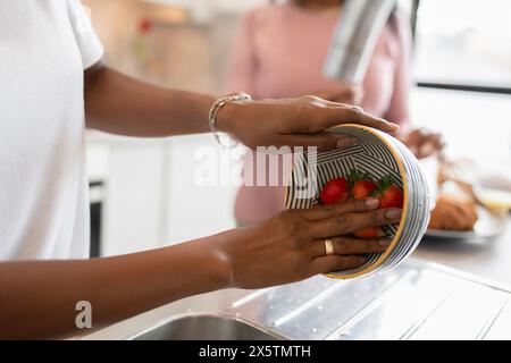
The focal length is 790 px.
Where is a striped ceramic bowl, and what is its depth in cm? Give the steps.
Location: (377, 166)
Endpoints: (304, 152), (420, 238)
Size in pixels = √((420 - 304)² + (238 - 152)²) = 144 px
Physical size ≈ 16.1 cm
Distance = focal length · physical size / size in pixels = 790 · 16.1 / 144 = 88.3 cm
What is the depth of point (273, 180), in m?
1.547
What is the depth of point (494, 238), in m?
1.341
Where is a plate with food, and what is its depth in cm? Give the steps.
Location: (463, 207)
Endpoints: (444, 163), (479, 241)
Size in pixels = √((479 - 444)² + (241 - 163)²) = 85 px
Physical size ≈ 14.6 cm
Distance = focal length · physical size / size in pixels = 790 · 14.6 / 85 = 135.7 cm
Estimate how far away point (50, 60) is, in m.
0.927
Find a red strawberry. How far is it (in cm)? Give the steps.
Location: (390, 194)
Endpoints: (382, 179), (395, 207)
Size in pixels = √((395 - 382)² + (207 - 179)²) = 31 px
Physical size ≈ 3.4 cm
Distance = focal length · physical size / size in pixels = 790 · 3.4 / 31 = 86.6 cm
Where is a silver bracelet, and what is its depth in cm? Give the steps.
Location: (218, 108)
Endpoints: (214, 136), (235, 93)
Size in pixels = √((235 - 214)² + (136 - 93)²) = 48 px
Physical size ≈ 6.1 cm
Distance = focal length · physical size / size in pixels = 790 · 6.1 / 48 = 100.4 cm
